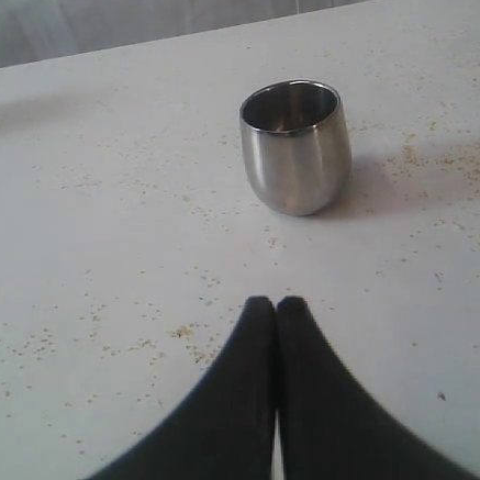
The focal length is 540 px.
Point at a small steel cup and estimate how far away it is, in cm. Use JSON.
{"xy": [297, 155], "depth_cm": 33.2}
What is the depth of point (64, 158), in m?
0.49
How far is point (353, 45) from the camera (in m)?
0.58
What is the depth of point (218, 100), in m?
0.53
